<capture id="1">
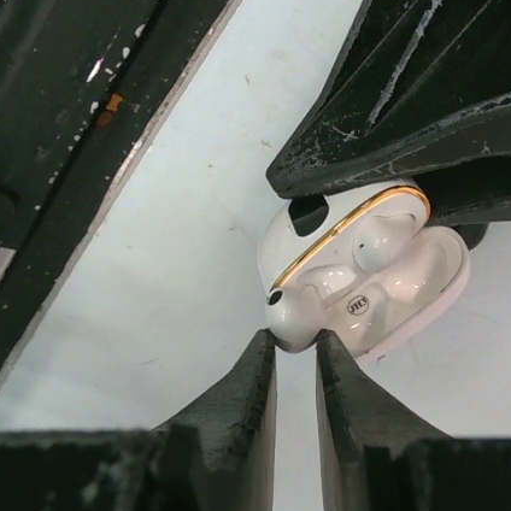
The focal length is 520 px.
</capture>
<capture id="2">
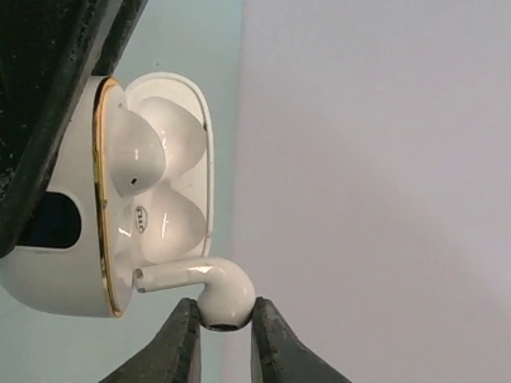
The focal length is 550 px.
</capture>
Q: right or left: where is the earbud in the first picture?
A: right
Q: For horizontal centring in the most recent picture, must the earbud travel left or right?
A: right
